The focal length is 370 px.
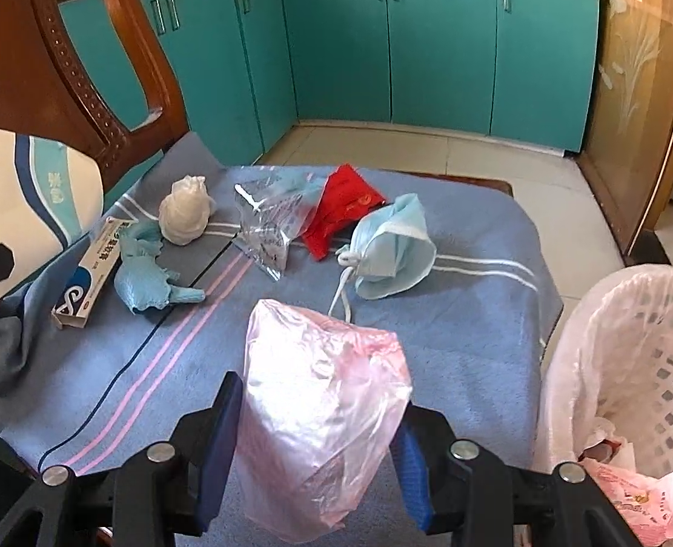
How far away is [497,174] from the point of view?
1.255 m

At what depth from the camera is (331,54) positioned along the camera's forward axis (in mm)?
1350

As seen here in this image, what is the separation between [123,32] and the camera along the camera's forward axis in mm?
318

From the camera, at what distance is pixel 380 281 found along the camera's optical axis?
0.844 feet

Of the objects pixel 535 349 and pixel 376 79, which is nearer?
pixel 535 349

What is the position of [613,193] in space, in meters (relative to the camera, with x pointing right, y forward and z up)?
(0.967, 1.012, 0.285)

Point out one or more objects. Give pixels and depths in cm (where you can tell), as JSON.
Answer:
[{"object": "red packet", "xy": [341, 202], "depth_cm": 30.3}, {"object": "clear wrapper", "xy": [264, 232]}, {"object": "teal glove", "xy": [145, 274], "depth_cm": 26.7}, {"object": "crumpled pink plastic bag", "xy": [320, 421], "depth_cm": 8.9}, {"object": "blue face mask", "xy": [392, 252], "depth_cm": 24.7}, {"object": "white paper ball", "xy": [183, 208], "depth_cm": 31.7}]

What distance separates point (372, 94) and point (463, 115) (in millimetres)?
386

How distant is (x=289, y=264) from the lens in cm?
30.0

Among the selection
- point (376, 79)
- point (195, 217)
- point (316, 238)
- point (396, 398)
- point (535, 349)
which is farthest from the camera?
point (376, 79)

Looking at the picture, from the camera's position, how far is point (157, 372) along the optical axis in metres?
0.230

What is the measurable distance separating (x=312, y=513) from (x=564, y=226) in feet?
3.965

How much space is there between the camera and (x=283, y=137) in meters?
1.548

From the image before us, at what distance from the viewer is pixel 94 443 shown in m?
0.185

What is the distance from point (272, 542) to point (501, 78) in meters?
1.563

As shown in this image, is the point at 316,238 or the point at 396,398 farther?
the point at 316,238

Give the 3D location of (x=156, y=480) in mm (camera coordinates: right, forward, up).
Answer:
(-36, 60, -42)

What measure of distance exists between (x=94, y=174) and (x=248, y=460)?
181mm
